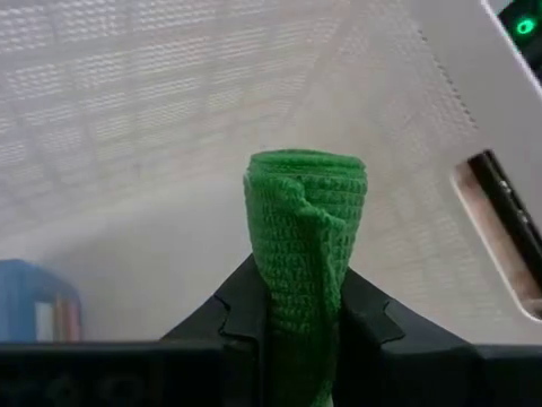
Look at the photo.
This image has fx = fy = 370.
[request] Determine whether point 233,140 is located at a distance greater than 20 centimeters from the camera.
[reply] yes
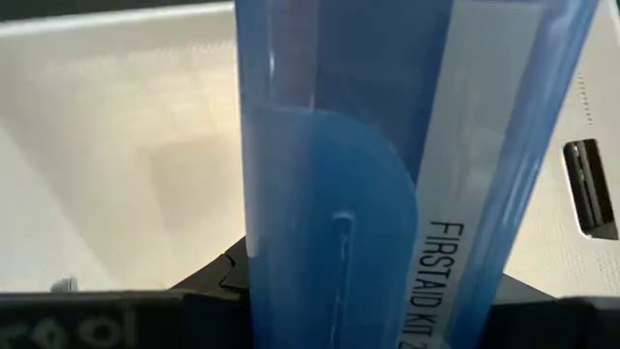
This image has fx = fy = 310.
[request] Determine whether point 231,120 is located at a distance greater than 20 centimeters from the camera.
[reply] yes
